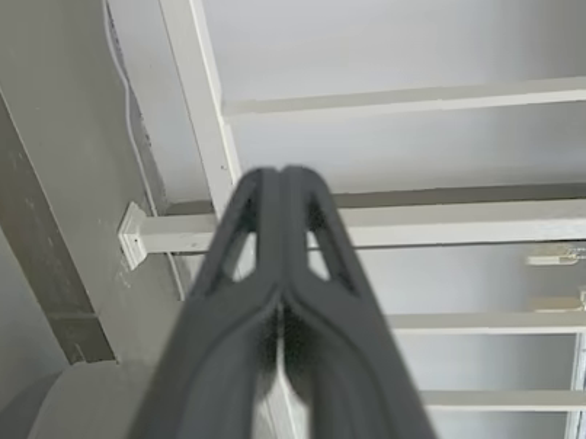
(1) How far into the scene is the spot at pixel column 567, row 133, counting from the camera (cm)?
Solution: 110.5 centimeters.
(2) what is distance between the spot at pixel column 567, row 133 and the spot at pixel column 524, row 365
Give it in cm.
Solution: 43.6 centimeters.
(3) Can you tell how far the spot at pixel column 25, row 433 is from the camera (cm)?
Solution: 69.7 centimeters.
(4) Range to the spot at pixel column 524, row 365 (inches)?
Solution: 51.2 inches.
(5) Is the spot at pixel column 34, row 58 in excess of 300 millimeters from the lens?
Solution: Yes.
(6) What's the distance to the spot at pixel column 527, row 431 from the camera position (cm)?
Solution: 132.4 centimeters.
